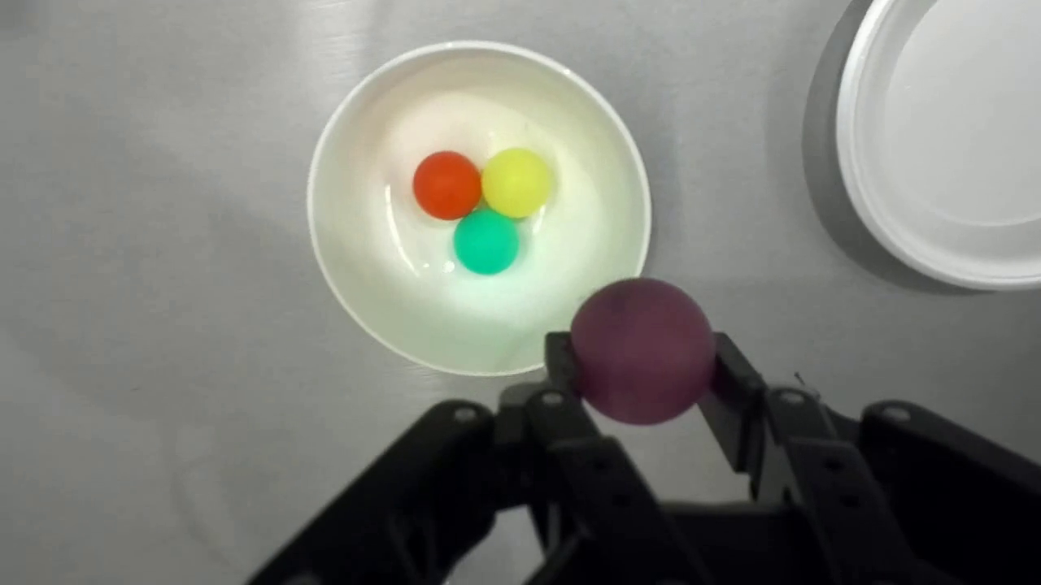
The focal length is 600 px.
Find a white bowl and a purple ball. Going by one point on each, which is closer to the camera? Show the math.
White bowl: pixel (586, 218), depth ≈ 35.7 cm
Purple ball: pixel (642, 351), depth ≈ 15.4 cm
Depths: 15.4 < 35.7
Answer: purple ball
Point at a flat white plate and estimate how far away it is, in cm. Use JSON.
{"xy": [960, 121], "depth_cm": 34.9}
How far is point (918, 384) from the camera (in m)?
0.42
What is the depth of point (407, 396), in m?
0.44
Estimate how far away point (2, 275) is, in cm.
40.8
